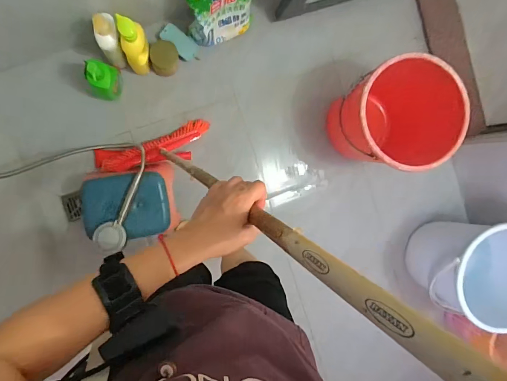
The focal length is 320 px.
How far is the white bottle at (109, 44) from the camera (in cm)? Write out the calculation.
Endpoints: (102, 12), (119, 68)
True size ≈ 18.0 cm
Size in the image = √((119 - 102)² + (68 - 12)²) = 59 px
Distance = focal length × true size / size in the image = 320 × 18.0 / 59 = 97.6 cm
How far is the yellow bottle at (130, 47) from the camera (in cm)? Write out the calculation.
Endpoints: (128, 17), (141, 75)
True size ≈ 18.3 cm
Size in the image = √((141 - 128)² + (75 - 17)²) = 59 px
Distance = focal length × true size / size in the image = 320 × 18.3 / 59 = 99.3 cm
